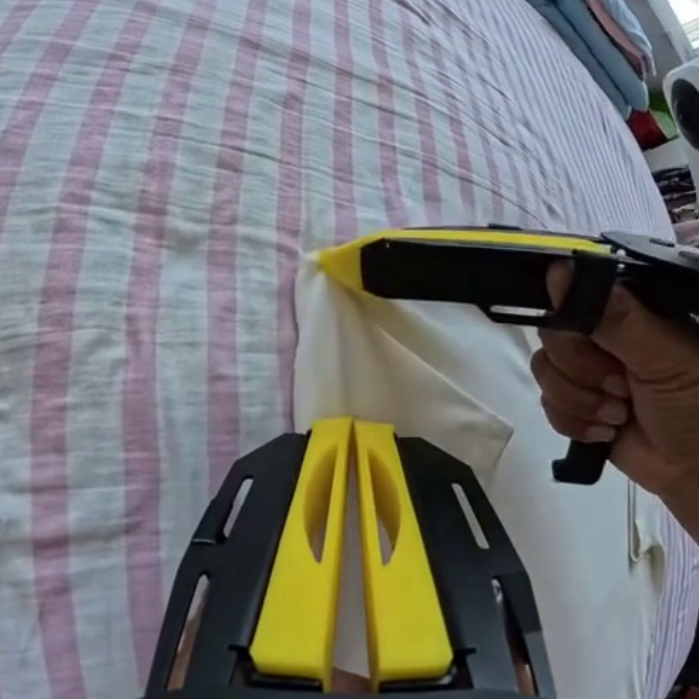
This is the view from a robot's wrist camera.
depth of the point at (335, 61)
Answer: 32.8 cm
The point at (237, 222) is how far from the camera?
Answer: 23.9 cm
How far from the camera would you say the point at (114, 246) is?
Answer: 19.0 cm
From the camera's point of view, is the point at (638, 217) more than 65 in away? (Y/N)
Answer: N
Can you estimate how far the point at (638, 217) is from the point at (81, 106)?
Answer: 112.4 cm
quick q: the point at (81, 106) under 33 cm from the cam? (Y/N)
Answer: Y
